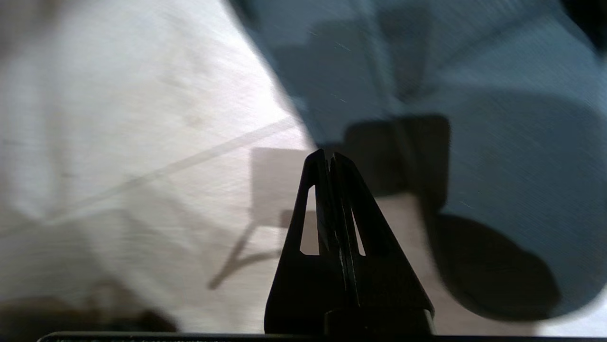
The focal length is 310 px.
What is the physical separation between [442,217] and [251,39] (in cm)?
14.6

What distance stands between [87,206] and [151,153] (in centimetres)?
9.2

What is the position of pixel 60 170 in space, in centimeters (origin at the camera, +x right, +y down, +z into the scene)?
(-20.0, 0.0, 24.9)

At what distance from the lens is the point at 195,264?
0.239 m

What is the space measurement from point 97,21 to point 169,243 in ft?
0.528

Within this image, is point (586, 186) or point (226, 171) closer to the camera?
point (586, 186)

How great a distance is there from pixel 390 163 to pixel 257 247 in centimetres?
11.0

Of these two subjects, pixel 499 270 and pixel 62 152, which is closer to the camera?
pixel 499 270

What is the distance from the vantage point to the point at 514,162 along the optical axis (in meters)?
0.154

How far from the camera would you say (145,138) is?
21.4 centimetres

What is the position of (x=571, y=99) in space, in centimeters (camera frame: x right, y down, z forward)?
(12.3, -3.3, 14.0)

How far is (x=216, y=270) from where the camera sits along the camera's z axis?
23.5 cm

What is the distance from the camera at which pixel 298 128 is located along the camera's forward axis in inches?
7.00

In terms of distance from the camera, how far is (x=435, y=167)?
0.540ft

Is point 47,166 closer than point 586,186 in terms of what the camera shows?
No

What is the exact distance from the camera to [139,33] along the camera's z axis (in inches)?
7.42

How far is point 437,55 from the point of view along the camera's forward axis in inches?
5.82

